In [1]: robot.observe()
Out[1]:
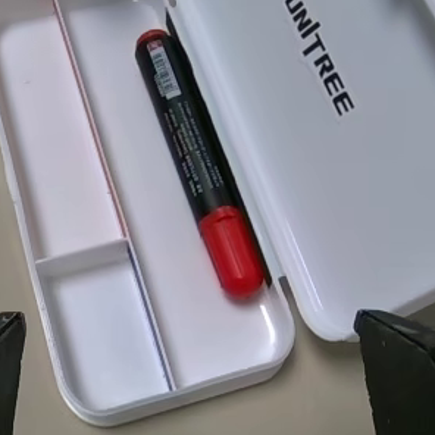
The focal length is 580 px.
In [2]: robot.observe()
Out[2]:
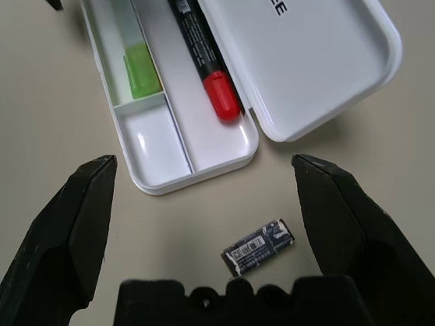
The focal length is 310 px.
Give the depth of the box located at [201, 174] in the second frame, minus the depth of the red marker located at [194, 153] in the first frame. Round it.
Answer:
-3 cm
